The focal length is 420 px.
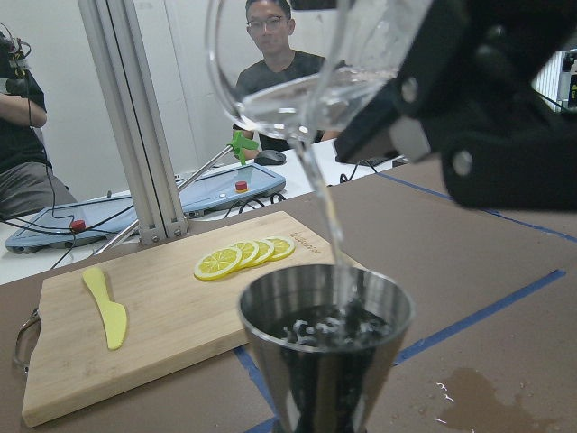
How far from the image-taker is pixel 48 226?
0.96 meters

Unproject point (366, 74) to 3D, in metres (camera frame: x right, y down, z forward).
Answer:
(0.025, -0.047, 0.138)

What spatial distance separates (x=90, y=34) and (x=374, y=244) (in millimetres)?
429

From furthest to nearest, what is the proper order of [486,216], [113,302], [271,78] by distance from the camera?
[486,216] > [113,302] > [271,78]

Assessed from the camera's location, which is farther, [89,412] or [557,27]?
[89,412]

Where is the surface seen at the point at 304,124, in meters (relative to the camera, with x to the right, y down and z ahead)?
(0.005, -0.033, 0.148)

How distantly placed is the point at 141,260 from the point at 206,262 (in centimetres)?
9.7

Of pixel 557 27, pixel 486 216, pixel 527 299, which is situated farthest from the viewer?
pixel 486 216

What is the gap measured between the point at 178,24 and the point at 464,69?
2551mm

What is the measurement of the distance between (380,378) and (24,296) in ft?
1.78

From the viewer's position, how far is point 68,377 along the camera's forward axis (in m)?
0.35

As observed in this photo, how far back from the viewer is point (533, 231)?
515mm

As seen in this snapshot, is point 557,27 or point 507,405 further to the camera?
point 507,405

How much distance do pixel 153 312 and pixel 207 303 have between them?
0.05 meters

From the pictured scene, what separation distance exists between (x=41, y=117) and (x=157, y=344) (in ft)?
4.48

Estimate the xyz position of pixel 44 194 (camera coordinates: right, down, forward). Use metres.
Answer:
(-0.759, -0.076, 1.300)

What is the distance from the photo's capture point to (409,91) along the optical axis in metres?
0.10

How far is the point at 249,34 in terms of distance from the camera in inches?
5.40

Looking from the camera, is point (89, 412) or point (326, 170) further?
point (326, 170)

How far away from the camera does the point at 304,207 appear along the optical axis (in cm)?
68.2

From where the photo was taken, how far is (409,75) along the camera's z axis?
10.3cm

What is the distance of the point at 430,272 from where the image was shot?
0.46 m

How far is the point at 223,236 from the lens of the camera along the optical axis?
56.9 centimetres
